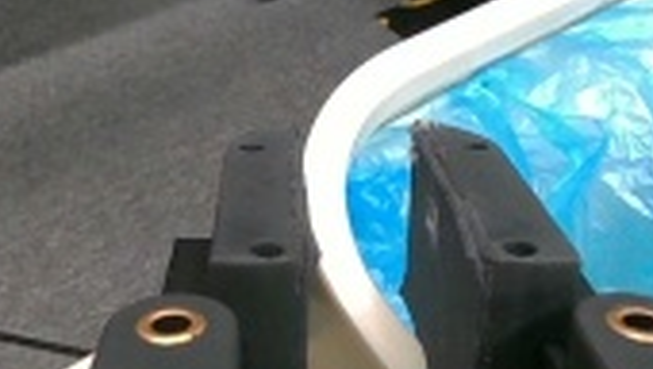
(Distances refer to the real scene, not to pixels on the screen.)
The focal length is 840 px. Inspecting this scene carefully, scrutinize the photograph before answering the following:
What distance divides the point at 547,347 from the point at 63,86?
1523 millimetres

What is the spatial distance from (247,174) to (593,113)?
0.290 ft

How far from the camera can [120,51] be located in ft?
5.181

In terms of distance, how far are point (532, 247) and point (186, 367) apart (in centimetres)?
3.5

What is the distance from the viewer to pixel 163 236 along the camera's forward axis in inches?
50.59

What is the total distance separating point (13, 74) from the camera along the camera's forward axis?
151.6 cm

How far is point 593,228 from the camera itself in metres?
0.146

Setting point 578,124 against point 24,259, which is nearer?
point 578,124

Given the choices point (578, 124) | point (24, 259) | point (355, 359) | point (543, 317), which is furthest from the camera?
point (24, 259)

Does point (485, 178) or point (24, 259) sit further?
point (24, 259)

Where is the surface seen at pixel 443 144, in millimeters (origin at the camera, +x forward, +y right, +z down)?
(104, 14, -5)

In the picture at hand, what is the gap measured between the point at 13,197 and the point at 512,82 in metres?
1.277

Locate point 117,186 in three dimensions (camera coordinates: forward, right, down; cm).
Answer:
(134.7, -34.4, 0.3)

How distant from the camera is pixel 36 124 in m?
1.431

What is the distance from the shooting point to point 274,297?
80 millimetres

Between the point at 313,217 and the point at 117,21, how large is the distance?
1.623 metres

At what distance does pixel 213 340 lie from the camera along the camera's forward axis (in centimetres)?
6.9

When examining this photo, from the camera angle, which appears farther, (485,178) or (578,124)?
(578,124)

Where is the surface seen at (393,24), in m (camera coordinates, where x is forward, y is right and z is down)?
(1.668, 0.131, -0.319)

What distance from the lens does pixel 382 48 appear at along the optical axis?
1628mm

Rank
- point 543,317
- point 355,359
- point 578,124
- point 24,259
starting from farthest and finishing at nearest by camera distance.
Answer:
point 24,259
point 578,124
point 355,359
point 543,317

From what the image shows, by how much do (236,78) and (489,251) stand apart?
1491 mm

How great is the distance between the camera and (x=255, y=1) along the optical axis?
1.712 meters
